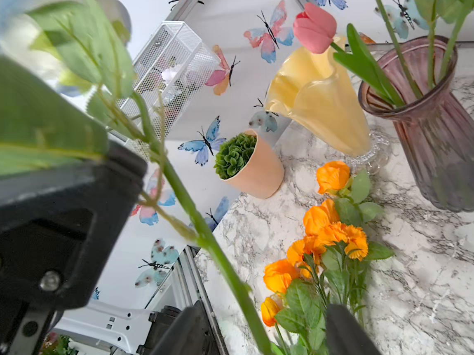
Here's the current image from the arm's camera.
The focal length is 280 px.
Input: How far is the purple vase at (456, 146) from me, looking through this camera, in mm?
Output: Depth: 297 mm.
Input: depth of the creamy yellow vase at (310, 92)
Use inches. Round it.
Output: Depth: 15 in.
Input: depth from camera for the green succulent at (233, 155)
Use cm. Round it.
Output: Roughly 66 cm from the viewpoint.
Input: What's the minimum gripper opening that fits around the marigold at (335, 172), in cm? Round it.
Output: About 6 cm across.
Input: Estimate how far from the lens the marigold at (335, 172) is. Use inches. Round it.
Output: That's 21 in.
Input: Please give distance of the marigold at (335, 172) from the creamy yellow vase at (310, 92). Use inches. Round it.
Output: Approximately 7 in.
